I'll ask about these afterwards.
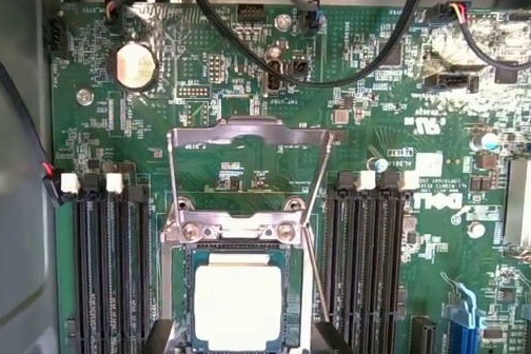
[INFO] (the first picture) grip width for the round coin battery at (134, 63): 2.2cm
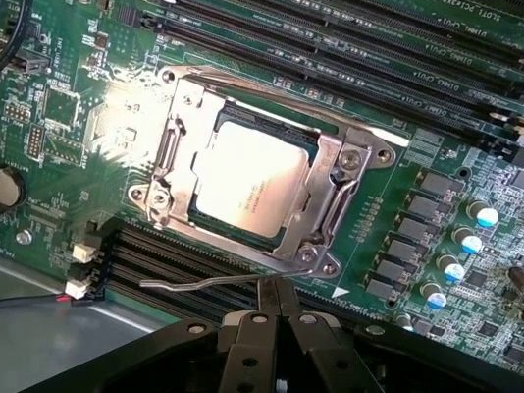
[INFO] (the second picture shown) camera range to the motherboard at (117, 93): 16.7cm
